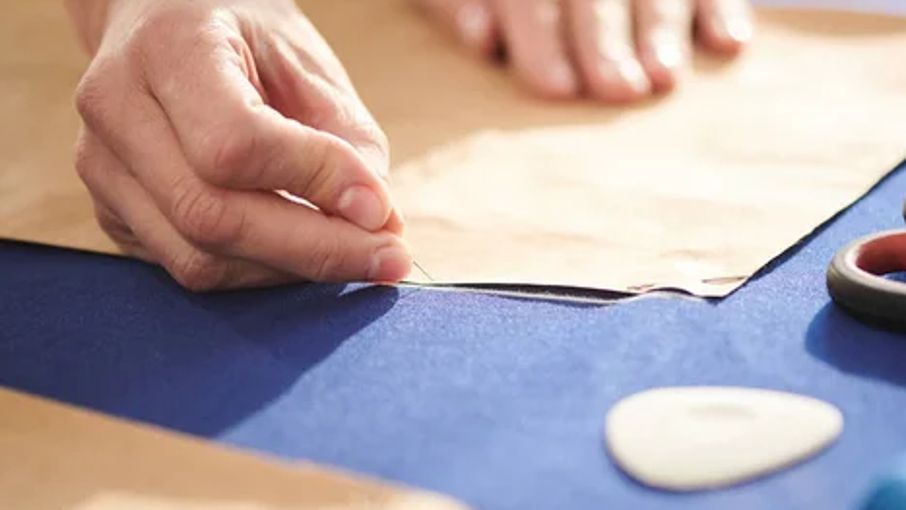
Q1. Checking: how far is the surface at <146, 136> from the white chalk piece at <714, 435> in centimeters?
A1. 19.3

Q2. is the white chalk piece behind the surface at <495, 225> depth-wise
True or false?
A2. false

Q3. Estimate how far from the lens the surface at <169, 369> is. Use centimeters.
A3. 52.9

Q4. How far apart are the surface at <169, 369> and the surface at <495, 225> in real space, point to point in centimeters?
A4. 12.2

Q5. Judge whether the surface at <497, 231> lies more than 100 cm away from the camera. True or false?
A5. false

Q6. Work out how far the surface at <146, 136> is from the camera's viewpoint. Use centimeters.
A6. 56.4

